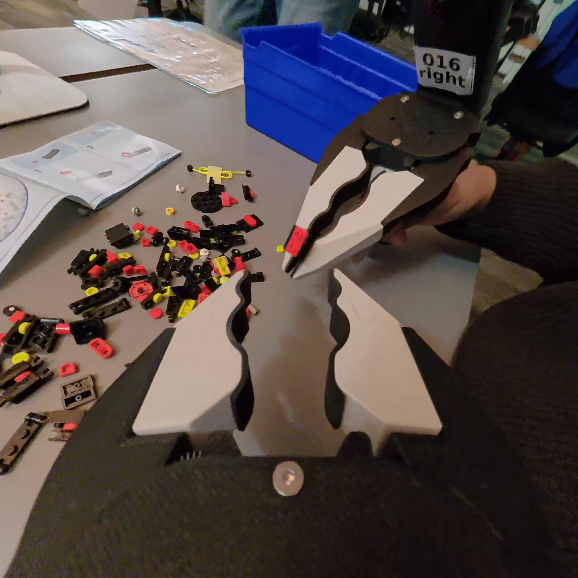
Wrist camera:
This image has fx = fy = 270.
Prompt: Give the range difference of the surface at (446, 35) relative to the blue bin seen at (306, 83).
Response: -17 cm

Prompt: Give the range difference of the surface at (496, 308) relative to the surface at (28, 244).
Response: 3 cm

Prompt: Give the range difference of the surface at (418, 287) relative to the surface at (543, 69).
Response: -138 cm

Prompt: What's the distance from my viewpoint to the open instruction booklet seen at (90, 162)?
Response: 28 cm

